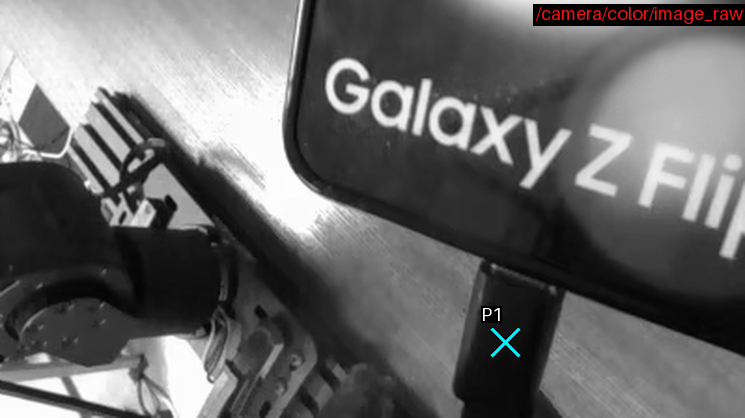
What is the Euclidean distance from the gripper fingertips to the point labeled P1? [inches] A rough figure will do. 1 inch
